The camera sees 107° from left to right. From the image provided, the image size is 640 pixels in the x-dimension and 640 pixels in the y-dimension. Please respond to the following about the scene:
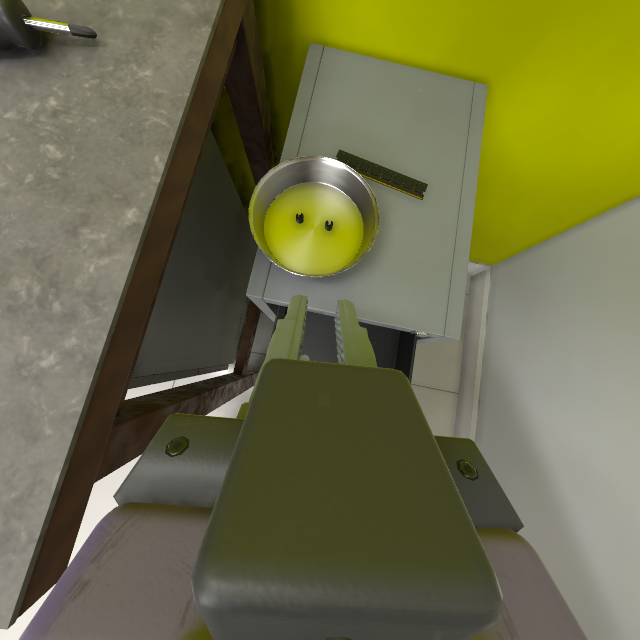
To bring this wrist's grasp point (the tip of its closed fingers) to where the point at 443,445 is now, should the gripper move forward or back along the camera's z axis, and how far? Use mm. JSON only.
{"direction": "back", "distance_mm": 108}

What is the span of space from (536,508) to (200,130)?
95.5 centimetres

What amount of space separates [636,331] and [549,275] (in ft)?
0.816

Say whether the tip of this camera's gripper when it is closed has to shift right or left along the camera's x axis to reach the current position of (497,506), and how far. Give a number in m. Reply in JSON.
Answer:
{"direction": "right", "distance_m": 0.036}

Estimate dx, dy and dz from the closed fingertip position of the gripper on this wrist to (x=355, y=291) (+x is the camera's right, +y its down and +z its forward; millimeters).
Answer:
(44, -28, 134)

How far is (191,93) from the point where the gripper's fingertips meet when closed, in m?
0.198

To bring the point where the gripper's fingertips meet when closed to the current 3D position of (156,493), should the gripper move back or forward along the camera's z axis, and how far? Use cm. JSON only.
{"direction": "back", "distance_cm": 12.3}

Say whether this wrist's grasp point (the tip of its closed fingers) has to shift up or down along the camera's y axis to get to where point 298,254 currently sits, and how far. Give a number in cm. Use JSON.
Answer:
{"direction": "up", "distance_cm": 7.3}

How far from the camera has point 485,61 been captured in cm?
34.1

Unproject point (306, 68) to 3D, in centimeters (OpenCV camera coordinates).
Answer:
(-2.0, -37.1, 34.7)

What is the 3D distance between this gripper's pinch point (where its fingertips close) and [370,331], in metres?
0.251

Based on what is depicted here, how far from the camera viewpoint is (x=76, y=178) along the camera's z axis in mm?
168

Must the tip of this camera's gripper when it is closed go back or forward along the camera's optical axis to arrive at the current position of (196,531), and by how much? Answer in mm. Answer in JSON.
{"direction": "back", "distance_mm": 128}

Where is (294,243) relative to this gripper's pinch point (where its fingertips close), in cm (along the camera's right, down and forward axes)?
(-3.3, -8.7, 12.6)

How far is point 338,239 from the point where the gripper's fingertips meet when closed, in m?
0.162

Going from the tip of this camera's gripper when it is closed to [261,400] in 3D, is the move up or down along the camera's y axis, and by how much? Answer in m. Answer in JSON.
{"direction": "down", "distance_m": 0.022}

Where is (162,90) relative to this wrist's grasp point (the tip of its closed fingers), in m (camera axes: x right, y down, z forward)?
(-0.123, -0.169, 0.013)

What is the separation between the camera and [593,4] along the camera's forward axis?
0.275m

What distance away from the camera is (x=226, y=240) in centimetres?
60.5

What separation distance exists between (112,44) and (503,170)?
0.646 meters
